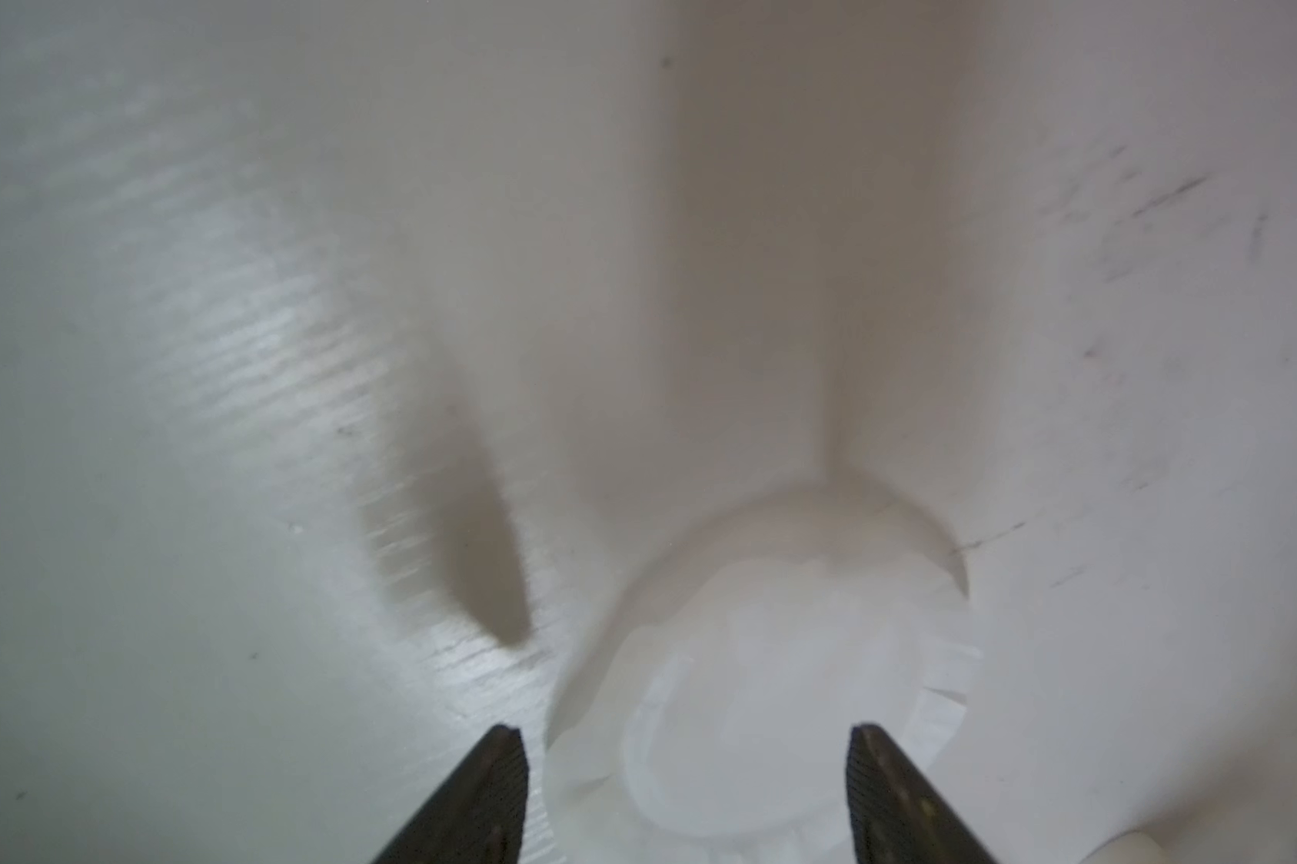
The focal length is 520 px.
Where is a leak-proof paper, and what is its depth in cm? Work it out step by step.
Position in the image: (750, 719)
Edge pixels: (575, 860), (939, 526)
Size in pixels = √((939 − 575)² + (860 − 526)²) = 494 px
Real size ≈ 12.8 cm
Depth = focal length × real size ÷ size in pixels = 520 × 12.8 ÷ 494 = 13.5 cm
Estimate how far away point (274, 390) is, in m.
0.076
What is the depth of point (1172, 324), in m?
0.123
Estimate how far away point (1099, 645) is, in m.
0.171
